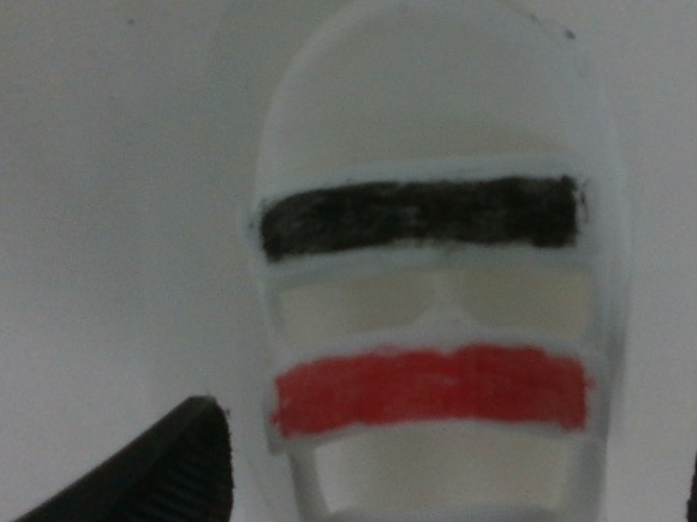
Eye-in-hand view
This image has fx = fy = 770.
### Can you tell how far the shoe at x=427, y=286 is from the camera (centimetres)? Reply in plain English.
Maybe 12 cm.

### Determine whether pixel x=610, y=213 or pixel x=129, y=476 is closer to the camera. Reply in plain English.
The nearer one is pixel x=129, y=476.

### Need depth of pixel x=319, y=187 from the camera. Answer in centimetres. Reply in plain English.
Pixel x=319, y=187 sits about 13 cm away.

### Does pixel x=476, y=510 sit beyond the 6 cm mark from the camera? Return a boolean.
True

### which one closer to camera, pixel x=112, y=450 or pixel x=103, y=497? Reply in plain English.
Pixel x=103, y=497, by the look of it.

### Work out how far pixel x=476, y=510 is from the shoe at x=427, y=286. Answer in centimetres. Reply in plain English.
The distance is about 3 cm.

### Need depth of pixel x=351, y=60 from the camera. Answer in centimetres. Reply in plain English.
It's 13 cm away.

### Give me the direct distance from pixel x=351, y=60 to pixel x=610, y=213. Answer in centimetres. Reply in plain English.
Around 5 cm.

